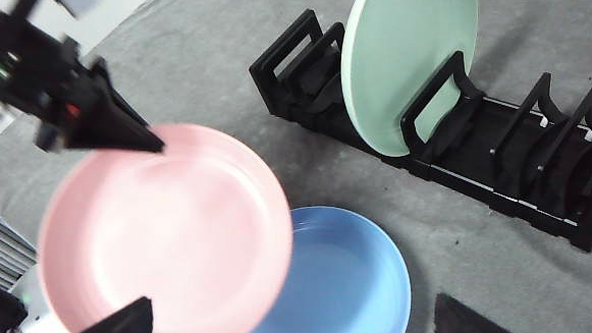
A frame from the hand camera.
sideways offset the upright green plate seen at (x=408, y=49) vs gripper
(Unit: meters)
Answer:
0.113 m right
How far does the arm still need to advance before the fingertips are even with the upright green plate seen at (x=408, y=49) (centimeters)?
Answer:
approximately 37.3 cm
